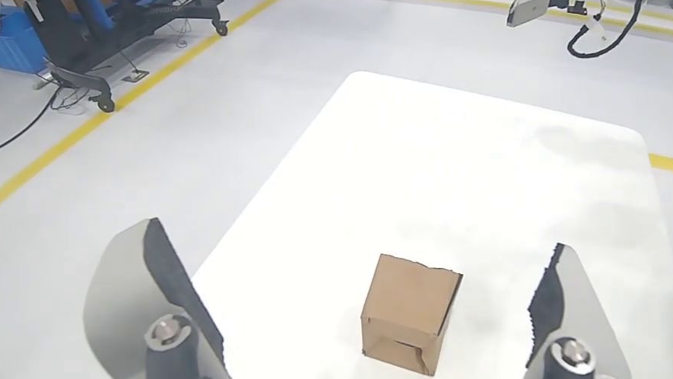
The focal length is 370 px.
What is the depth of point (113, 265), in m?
0.092
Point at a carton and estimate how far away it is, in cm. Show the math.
Position in the image: (410, 313)
Edge pixels: (365, 302), (446, 325)
Span in pixels = sqrt((446 - 365)**2 + (325 - 302)**2) = 84 px
Physical span ~ 7.5 cm
Depth = focal length * physical span / span in pixels = 370 * 7.5 / 84 = 33.0 cm
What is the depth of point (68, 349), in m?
0.982
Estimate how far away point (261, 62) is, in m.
2.138
